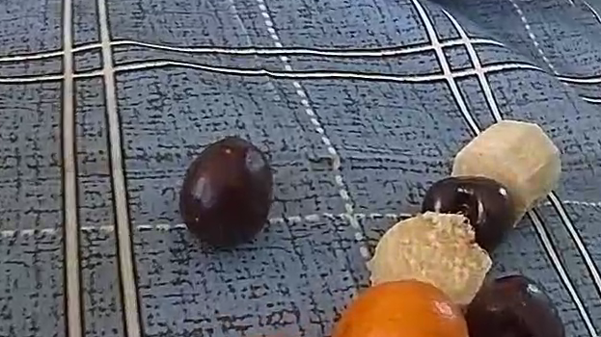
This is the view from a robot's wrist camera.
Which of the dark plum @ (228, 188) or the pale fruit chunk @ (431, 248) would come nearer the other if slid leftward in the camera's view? the pale fruit chunk
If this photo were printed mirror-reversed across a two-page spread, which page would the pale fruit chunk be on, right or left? left
